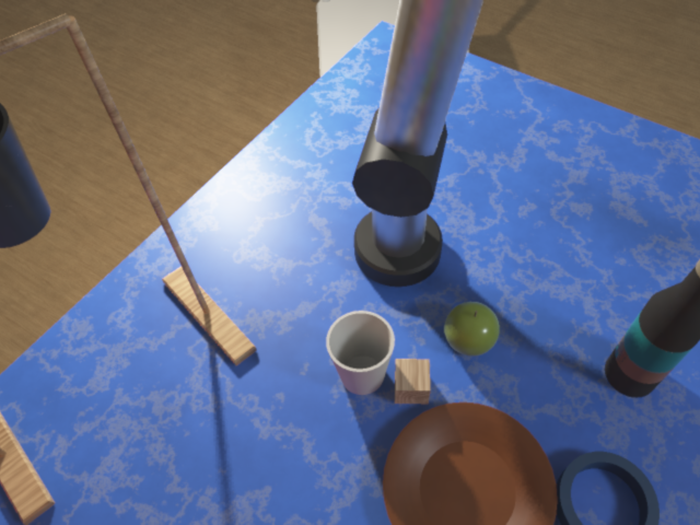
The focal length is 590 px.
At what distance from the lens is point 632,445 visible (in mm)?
632

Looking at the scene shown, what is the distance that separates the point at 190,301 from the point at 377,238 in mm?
244

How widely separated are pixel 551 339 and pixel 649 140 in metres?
0.41

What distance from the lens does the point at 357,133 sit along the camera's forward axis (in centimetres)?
93.0

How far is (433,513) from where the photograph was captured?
0.60m

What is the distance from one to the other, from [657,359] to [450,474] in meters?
0.24

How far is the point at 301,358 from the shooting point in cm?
71.3

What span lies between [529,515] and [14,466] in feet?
1.75

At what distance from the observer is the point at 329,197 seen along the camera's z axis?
2.812 feet

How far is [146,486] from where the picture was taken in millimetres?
637

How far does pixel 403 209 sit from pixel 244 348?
0.25 m

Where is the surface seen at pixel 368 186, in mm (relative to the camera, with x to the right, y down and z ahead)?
(20, -81, 632)

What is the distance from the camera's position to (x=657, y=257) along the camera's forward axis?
773 mm

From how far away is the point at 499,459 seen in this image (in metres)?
0.63

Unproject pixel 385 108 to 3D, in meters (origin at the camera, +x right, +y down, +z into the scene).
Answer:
(0.035, -0.149, 0.575)

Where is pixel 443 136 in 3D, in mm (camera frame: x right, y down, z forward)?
(103, -139, 650)

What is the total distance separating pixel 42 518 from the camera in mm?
624

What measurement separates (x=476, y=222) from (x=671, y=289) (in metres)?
0.31
